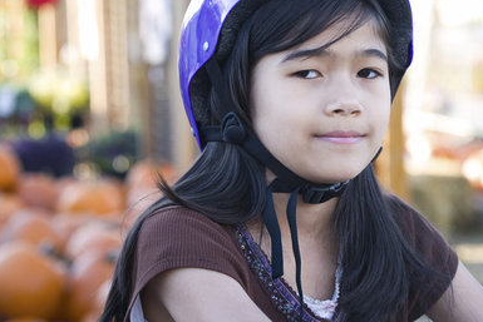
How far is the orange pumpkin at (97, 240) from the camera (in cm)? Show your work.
Edge pixels: (65, 247), (122, 235)
Real span: about 27.1 cm
Span in pixels = sqrt((122 - 65)^2 + (247 - 235)^2) = 58 px
Focal length: about 870 px
Distance from the camera = focal length * real span / span in pixels = 870 * 27.1 / 58 = 406.5 cm
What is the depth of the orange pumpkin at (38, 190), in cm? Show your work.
Edge pixels: (17, 192), (59, 192)
Real span: about 28.4 cm
Span in pixels = 59 - 17 = 42 px
Distance from the camera = focal length * real span / span in pixels = 870 * 28.4 / 42 = 588.3 cm
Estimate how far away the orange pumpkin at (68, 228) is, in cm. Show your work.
Edge pixels: (52, 218), (93, 218)
Real span: about 21.4 cm
Span in pixels = 93 - 52 = 41 px
Distance from the camera = focal length * real span / span in pixels = 870 * 21.4 / 41 = 454.1 cm
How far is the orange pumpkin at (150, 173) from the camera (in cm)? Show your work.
Edge pixels: (126, 177), (177, 173)
Real span: about 34.6 cm
Span in pixels = sqrt((177 - 126)^2 + (177 - 173)^2) = 51 px
Distance from the camera = focal length * real span / span in pixels = 870 * 34.6 / 51 = 590.2 cm
